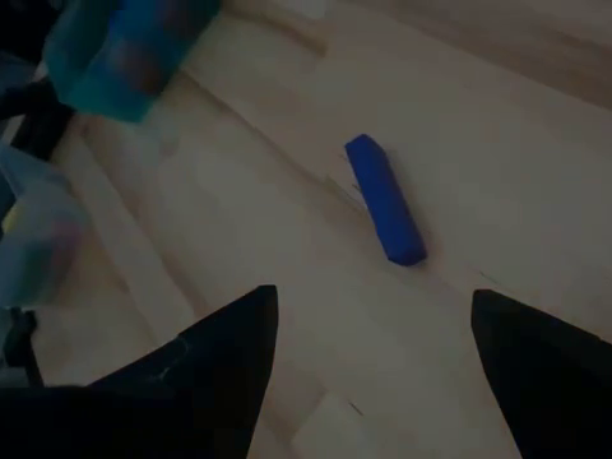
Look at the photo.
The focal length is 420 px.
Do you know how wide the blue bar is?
about 2.0 cm
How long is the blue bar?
about 8.0 cm
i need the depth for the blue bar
about 22.2 cm
